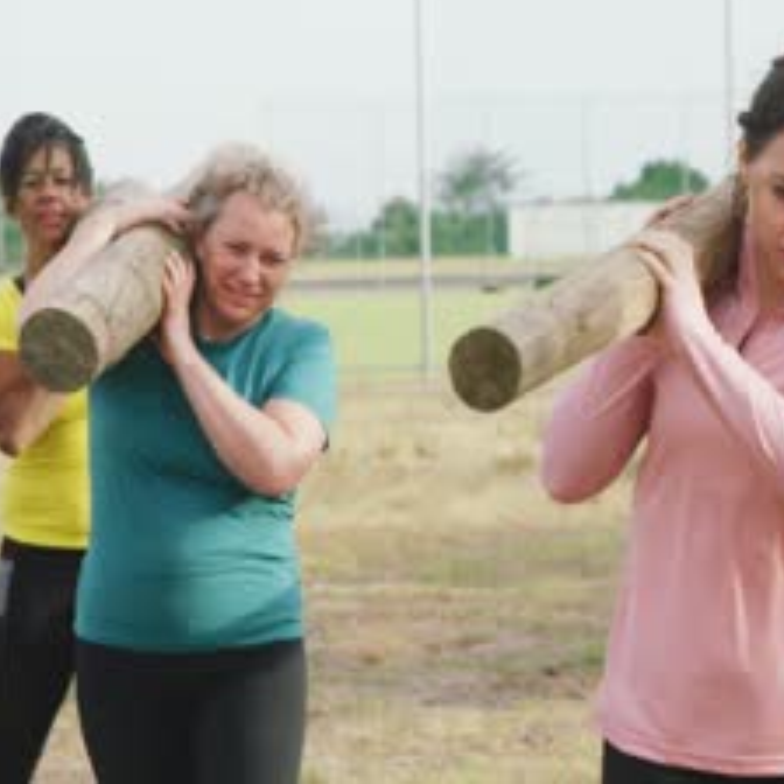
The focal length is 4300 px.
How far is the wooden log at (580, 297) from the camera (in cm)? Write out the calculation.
Endpoints: (451, 388), (741, 216)
Physical span ~ 39.4 cm
Span in the image = sqrt((741 - 451)**2 + (388 - 216)**2) = 337 px
Distance = focal length * physical span / span in the image = 4300 * 39.4 / 337 = 502.7 cm
